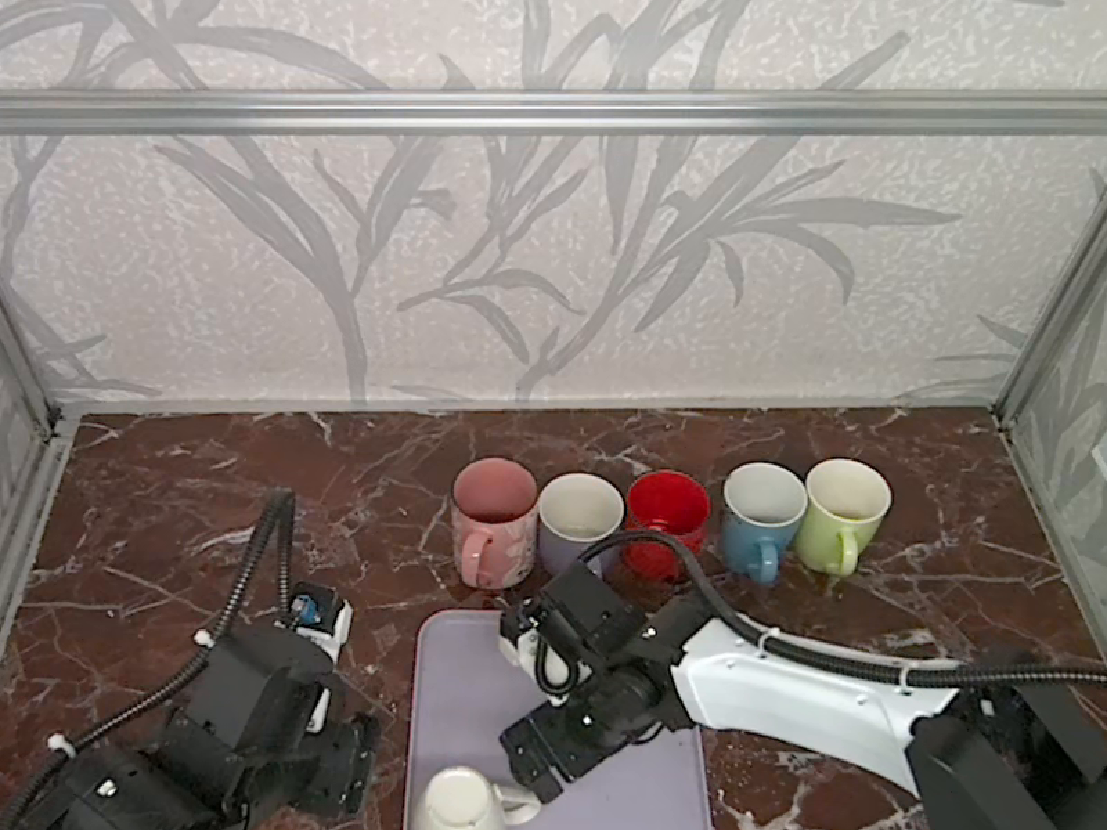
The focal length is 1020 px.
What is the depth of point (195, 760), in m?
0.55
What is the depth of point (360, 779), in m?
0.69
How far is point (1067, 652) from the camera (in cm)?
102.6
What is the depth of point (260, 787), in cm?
58.2
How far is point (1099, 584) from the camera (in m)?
1.13
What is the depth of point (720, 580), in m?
1.08
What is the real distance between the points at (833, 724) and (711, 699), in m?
0.09
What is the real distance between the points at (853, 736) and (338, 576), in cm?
63.7
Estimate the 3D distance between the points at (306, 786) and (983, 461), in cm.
91.0
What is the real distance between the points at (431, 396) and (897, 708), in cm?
82.3
